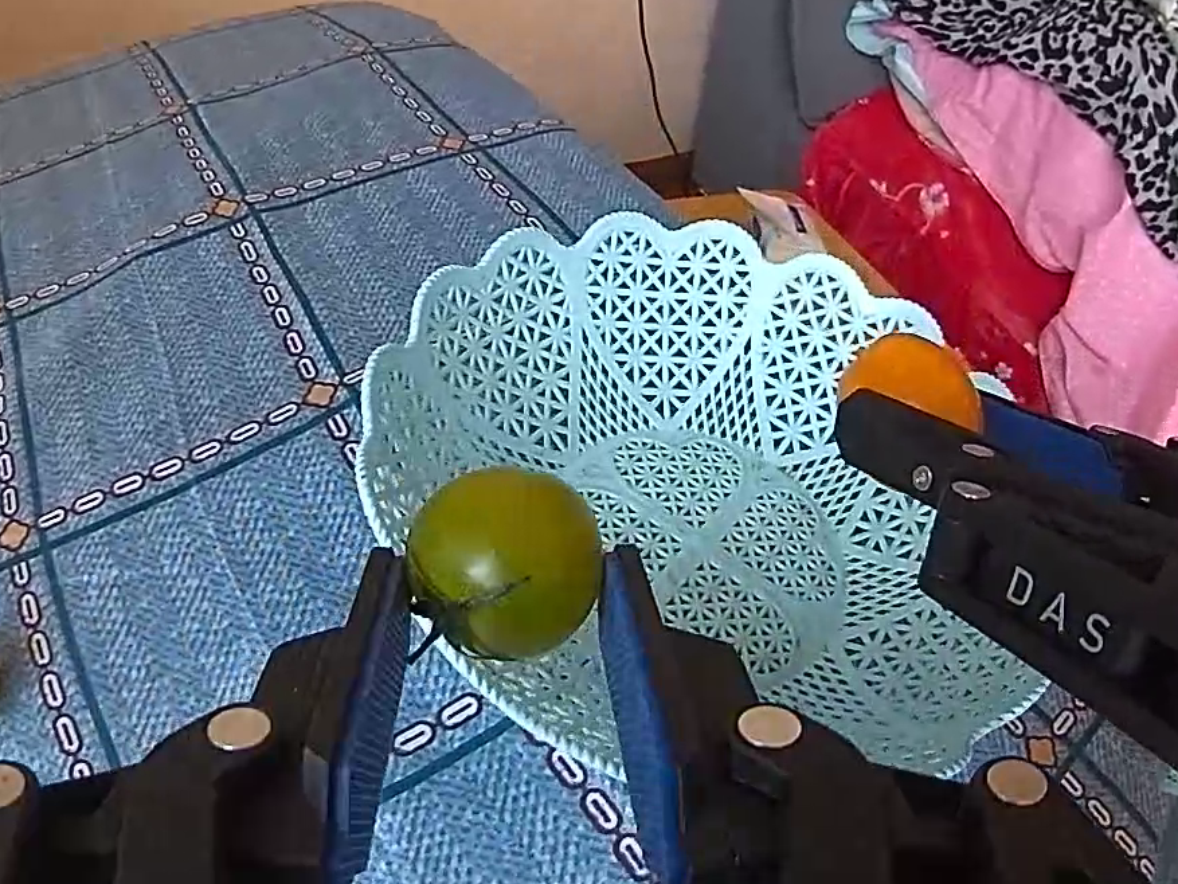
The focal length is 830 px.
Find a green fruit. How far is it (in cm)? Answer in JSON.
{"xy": [500, 550], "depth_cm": 11.4}
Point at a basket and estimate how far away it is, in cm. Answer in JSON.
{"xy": [657, 367], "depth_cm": 30.7}
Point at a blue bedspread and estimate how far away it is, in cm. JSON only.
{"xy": [75, 319], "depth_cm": 32.7}
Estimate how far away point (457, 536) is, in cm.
11.6
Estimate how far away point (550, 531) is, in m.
0.12
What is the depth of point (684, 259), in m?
0.31
